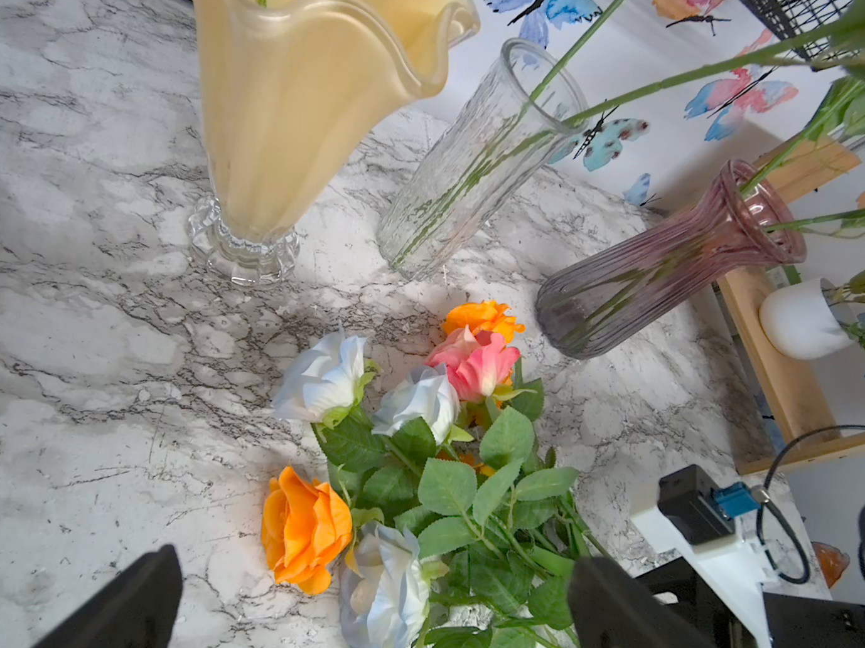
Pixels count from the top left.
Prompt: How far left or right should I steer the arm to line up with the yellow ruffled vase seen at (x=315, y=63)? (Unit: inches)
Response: 0.9 to the left

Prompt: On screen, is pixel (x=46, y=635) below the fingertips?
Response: Yes

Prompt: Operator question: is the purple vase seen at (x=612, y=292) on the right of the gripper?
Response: Yes

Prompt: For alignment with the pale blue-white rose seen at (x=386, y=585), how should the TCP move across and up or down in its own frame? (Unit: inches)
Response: 0.3 to the right / 6.1 down

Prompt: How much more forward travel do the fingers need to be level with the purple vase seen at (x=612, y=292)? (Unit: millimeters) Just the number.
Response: 325

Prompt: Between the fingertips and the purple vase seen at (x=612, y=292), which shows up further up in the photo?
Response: The purple vase seen at (x=612, y=292)

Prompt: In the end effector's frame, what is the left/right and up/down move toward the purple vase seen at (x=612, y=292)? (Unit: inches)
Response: 9.3 to the right / 2.5 down

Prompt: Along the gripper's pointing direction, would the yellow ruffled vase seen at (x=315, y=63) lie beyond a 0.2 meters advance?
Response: No

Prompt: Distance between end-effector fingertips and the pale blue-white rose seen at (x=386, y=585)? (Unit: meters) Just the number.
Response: 0.187

